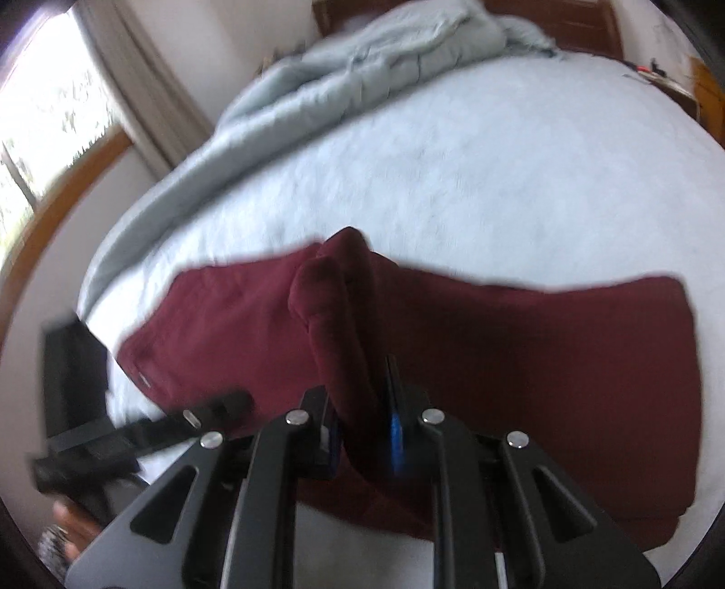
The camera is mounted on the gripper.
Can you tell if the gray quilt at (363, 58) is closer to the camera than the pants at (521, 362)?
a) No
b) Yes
a) No
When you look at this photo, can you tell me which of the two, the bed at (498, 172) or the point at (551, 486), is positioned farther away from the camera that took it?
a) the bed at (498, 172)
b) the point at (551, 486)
a) the bed at (498, 172)
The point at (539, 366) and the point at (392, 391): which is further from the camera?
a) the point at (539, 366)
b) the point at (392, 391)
a) the point at (539, 366)
